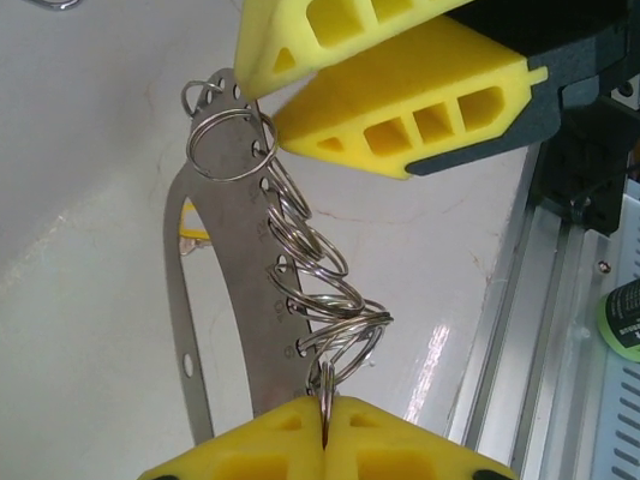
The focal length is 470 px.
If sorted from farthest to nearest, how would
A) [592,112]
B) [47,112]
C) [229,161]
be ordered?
[592,112]
[47,112]
[229,161]

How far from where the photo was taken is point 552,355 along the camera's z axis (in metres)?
0.300

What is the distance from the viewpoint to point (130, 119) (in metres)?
0.306

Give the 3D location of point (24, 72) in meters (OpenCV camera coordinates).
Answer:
(-0.191, -0.108, 0.303)

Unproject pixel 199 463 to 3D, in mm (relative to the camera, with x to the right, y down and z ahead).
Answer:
(-17, 33, 68)

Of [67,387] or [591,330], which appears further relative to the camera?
[591,330]

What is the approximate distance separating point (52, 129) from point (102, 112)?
32 millimetres

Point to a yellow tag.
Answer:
(189,219)

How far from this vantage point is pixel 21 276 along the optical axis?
0.814ft

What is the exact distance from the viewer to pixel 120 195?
28.2 cm

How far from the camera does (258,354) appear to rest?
0.122m

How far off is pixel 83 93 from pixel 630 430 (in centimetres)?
40.9

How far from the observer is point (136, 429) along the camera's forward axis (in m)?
0.229

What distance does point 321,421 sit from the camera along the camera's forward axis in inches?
3.13

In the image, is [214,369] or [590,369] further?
[590,369]

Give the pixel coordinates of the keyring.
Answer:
[305,245]

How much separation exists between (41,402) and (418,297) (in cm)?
21.3

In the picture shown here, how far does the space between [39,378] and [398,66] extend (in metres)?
0.223

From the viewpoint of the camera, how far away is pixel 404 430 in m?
0.075
